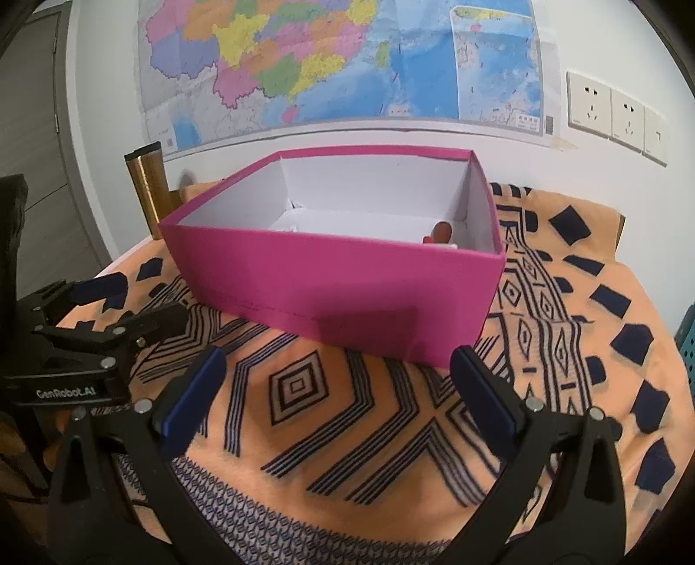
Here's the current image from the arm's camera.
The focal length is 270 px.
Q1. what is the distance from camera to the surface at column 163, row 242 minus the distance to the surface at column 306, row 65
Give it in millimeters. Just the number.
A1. 113

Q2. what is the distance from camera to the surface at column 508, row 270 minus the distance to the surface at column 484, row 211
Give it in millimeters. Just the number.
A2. 76

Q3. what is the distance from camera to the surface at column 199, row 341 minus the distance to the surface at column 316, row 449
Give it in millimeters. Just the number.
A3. 89

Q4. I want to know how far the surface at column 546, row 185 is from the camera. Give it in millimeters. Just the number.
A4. 294

